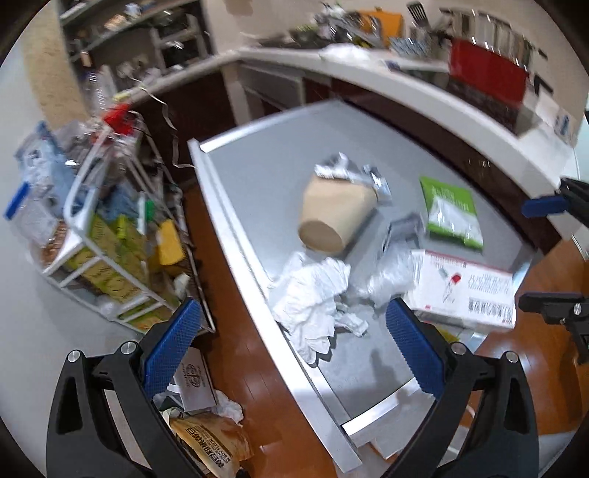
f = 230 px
(1) Give the depth of point 133,127 relative to the camera. (Unit: cm) Answer in a sentence.
Solution: Point 133,127 is at a depth of 75.6 cm.
(2) Which has the lower depth value, point 235,82 or point 276,76? Answer in a sentence.
Solution: Looking at point 235,82 and point 276,76, what sits nearer the lens is point 276,76.
(3) Who's closer to the camera, point 246,269 or point 287,51? Answer in a sentence.
Solution: Comparing point 246,269 and point 287,51, the smaller distance from the camera belongs to point 246,269.
(4) How far does point 425,249 lie from the point of view of this shot? (Unit: cm) Answer in a sentence.
Solution: From the look of it, point 425,249 is 23.5 cm from the camera.
(5) What's the camera's distance to point 332,235? (Unit: cm) Answer in a sentence.
Solution: Point 332,235 has a depth from the camera of 21.6 cm.
(6) how far is it point 133,127 to point 276,76
(Unit: cm) Answer in a sentence.
Solution: Going straight from point 133,127 to point 276,76 covers 68.9 cm.
